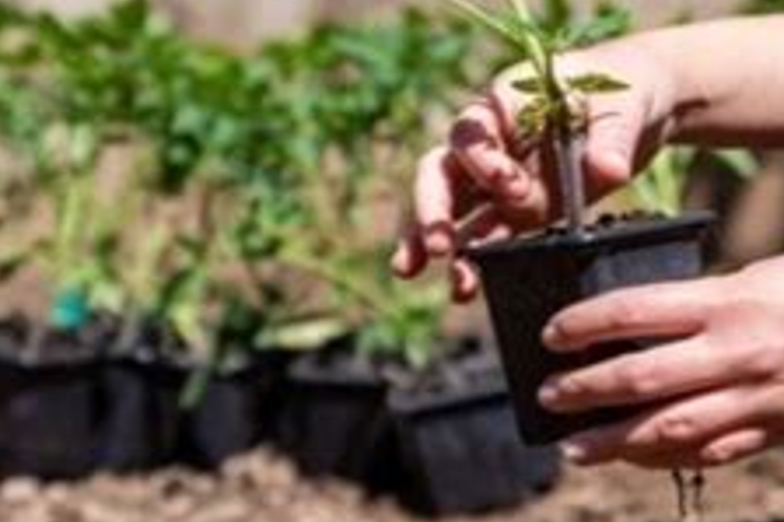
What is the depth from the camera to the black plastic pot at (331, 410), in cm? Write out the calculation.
Edge pixels: (336, 356), (336, 477)
True span across the line of sight ≈ 13.4 cm
Apparent span = 477 - 356 = 121 px
Focal length ≈ 2700 px
Depth = focal length * true span / apparent span = 2700 * 13.4 / 121 = 299.0 cm
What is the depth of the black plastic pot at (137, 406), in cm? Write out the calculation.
Edge pixels: (136, 356), (136, 470)
True span across the line of sight ≈ 13.0 cm
Apparent span = 470 - 356 = 114 px
Depth = focal length * true span / apparent span = 2700 * 13.0 / 114 = 307.9 cm
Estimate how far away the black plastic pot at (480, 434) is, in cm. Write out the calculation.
Edge pixels: (448, 362), (498, 511)
True span across the line of sight ≈ 16.8 cm
Apparent span = sqrt((498 - 448)^2 + (511 - 362)^2) = 157 px
Depth = focal length * true span / apparent span = 2700 * 16.8 / 157 = 288.9 cm
